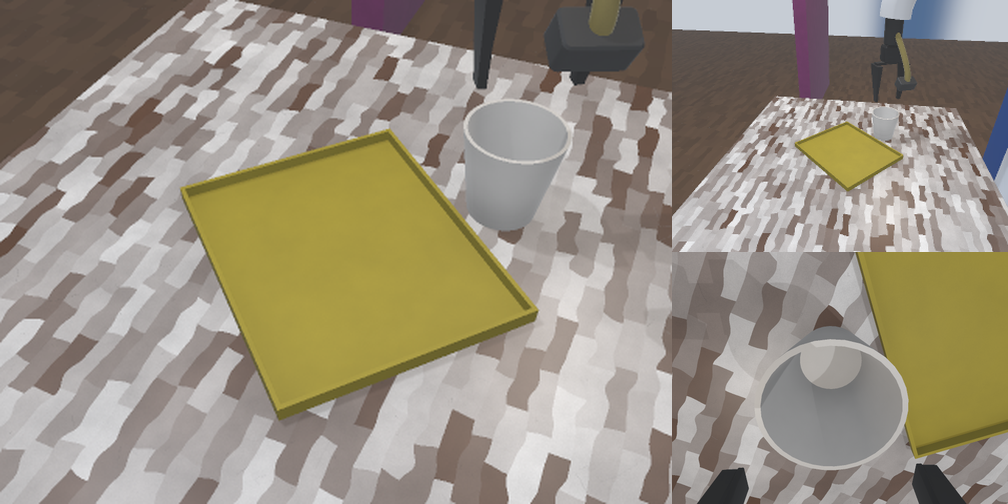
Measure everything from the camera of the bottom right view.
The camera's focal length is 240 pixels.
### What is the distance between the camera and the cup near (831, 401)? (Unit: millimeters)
185 mm.

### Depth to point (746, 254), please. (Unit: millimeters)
158 mm.

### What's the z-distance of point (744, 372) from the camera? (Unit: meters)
0.194 m.

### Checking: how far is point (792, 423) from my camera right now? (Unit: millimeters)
149 mm.

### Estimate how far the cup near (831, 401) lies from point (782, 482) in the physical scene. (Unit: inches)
4.8 in.

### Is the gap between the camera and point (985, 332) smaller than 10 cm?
No.

